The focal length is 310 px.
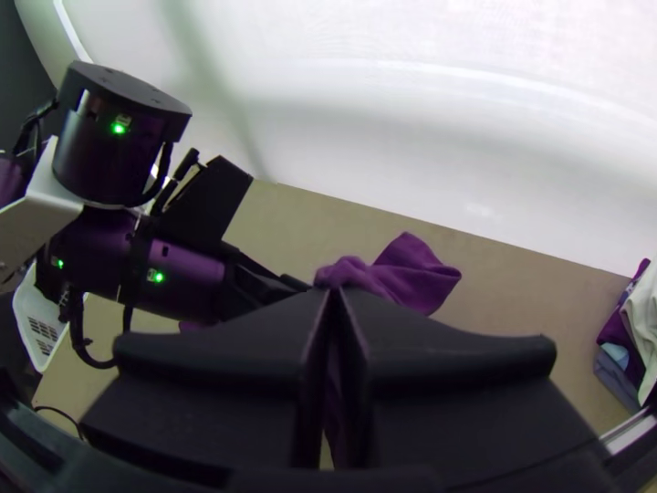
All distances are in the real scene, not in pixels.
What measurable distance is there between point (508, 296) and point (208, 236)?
38.5cm

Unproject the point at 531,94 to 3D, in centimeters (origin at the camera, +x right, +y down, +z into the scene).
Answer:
(26.0, -18.6, 30.2)

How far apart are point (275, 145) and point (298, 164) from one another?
67 millimetres

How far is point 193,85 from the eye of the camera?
0.581 m

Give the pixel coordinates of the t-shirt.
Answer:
(408, 275)

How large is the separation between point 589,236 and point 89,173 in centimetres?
65.7

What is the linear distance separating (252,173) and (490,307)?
2.098 ft

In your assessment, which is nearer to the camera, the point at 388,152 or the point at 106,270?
the point at 106,270

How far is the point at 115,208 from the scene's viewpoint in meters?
0.138

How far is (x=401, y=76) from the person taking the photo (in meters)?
0.380

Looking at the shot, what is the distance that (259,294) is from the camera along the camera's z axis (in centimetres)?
16.6

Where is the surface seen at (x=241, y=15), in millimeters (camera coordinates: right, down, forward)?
(-145, -366, 388)

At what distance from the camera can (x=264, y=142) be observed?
655mm

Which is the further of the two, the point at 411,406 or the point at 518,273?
the point at 518,273

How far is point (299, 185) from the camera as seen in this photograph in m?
0.730

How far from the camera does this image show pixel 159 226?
155 mm

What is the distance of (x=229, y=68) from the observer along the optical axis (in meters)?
0.504

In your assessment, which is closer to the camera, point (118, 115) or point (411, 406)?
point (411, 406)
